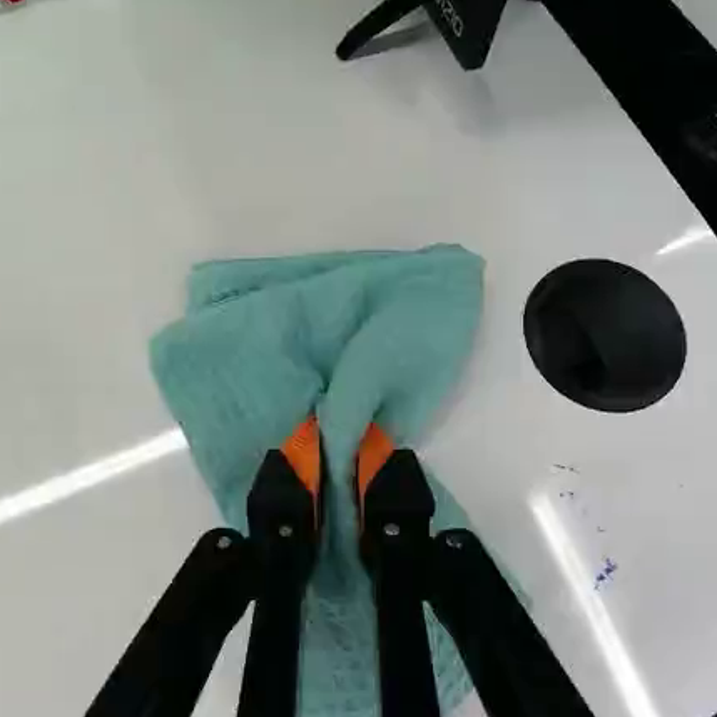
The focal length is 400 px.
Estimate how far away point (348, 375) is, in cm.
17.0
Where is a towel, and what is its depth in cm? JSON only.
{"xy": [286, 348], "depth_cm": 19.8}
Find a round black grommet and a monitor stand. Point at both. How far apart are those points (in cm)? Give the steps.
Round black grommet: pixel (605, 335), depth ≈ 22.0 cm
Monitor stand: pixel (438, 14), depth ≈ 21.5 cm
Difference in the image plane ≈ 19.8 cm
Depth difference = 22.0 − 21.5 = 0.5 cm
Total distance = √(difference in the image plane² + depth difference²) = √(19.8² + 0.5²) = 19.8 cm
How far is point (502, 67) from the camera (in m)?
0.26
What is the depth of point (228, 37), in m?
0.27
